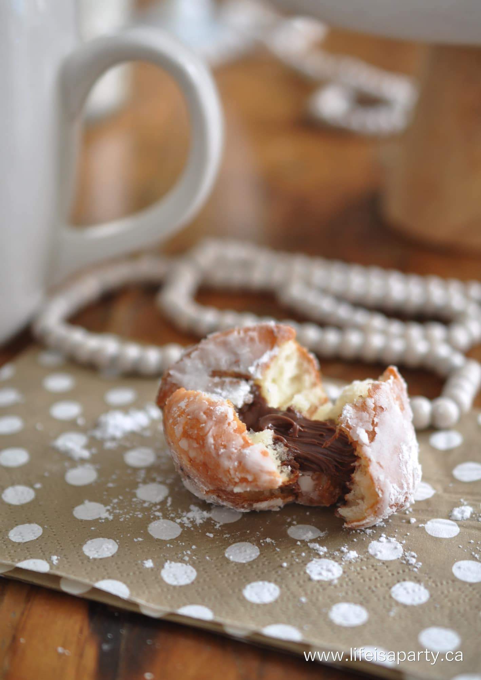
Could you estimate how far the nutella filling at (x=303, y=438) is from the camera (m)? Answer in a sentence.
In camera coordinates, the nutella filling at (x=303, y=438) has a depth of 0.261 m.

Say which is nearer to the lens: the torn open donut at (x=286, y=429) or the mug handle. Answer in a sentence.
Depth-wise, of the torn open donut at (x=286, y=429) and the mug handle, the nearer is the torn open donut.

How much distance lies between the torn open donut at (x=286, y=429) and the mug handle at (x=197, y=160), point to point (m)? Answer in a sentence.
As the crow flies, the torn open donut at (x=286, y=429) to the mug handle at (x=197, y=160) is 0.103 m.

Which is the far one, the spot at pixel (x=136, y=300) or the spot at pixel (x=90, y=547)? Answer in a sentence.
Of the spot at pixel (x=136, y=300) and the spot at pixel (x=90, y=547), the one with the larger depth is the spot at pixel (x=136, y=300).

